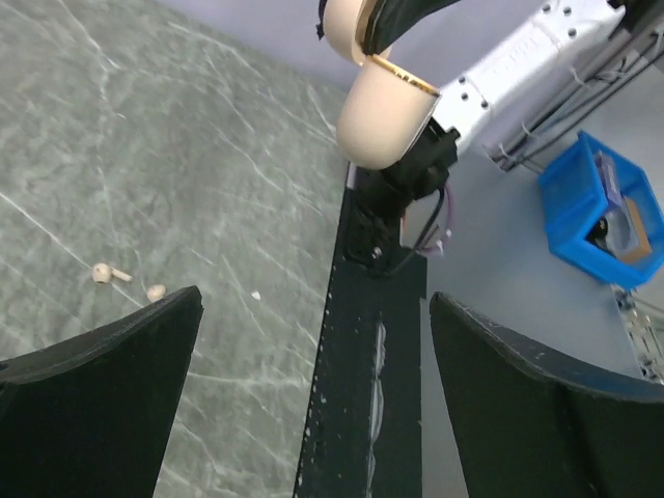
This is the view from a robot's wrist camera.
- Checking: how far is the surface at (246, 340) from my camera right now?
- 37.6 cm
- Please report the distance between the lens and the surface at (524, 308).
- 56.0 cm
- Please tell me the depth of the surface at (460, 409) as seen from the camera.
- 11.4 cm
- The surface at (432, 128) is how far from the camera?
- 42.1 cm
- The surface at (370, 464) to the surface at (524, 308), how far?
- 32.8 cm
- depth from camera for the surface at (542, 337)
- 54.2 cm
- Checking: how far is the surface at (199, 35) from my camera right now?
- 60.3 cm
